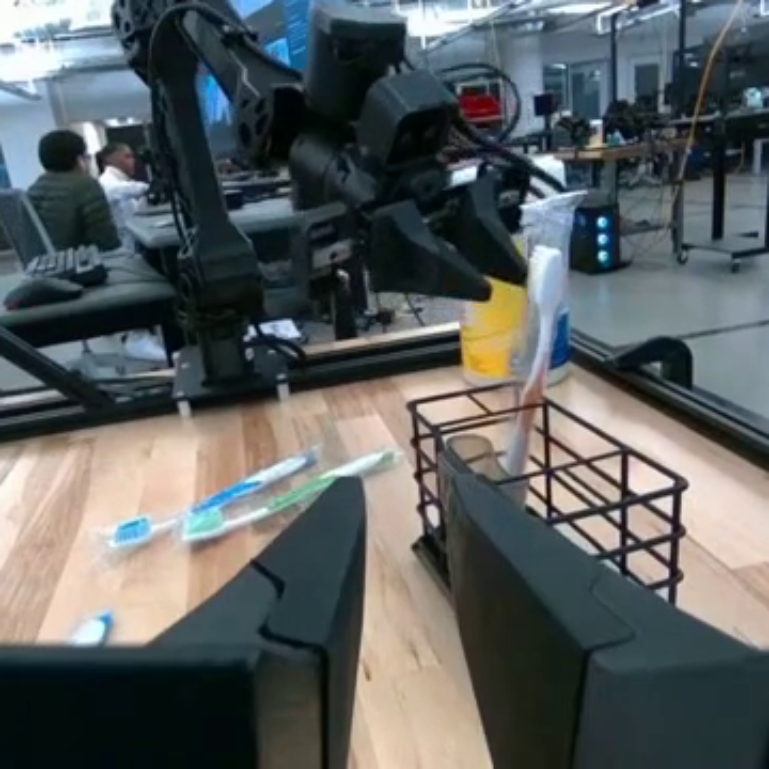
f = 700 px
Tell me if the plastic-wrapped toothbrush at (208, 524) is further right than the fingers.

No

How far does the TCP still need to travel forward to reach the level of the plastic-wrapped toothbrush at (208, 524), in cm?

34.1 centimeters

